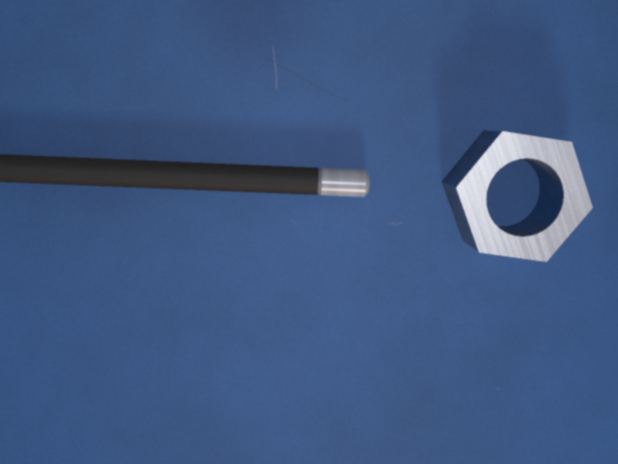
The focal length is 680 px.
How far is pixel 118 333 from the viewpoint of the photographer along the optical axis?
0.196 metres

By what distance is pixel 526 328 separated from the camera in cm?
20.1

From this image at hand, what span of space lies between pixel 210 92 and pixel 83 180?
0.136 ft

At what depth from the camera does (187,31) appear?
7.20 inches

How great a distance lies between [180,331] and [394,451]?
0.075 metres

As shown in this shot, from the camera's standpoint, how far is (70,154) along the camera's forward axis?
187mm

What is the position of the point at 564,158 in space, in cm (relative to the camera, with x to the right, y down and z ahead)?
(6.6, -1.9, 17.6)

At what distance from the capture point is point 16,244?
191mm

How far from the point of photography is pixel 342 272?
0.196 m

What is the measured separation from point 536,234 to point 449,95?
4.5cm

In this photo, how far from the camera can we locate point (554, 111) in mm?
190

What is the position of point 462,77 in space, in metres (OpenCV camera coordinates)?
(0.043, -0.043, 0.188)

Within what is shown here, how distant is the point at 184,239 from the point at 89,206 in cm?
2.8

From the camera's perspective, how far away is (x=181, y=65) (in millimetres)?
184
